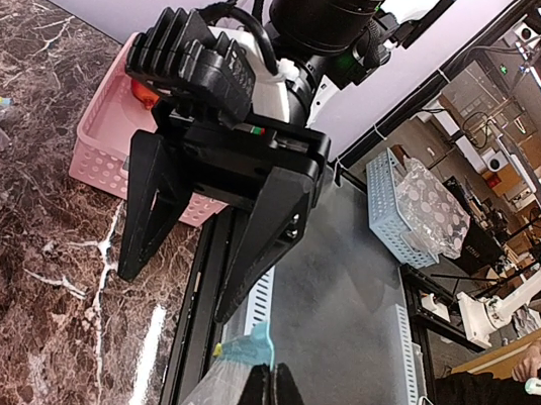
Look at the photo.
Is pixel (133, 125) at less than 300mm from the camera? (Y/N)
N

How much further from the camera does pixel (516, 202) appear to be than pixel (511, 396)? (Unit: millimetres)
3498mm

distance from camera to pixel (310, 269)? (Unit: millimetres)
578mm

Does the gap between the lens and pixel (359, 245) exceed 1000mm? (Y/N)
N

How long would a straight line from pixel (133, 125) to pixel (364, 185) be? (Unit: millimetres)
639mm

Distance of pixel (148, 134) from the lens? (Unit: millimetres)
172mm

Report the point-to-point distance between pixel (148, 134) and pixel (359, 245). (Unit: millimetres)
621mm

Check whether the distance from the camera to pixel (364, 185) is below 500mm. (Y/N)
N

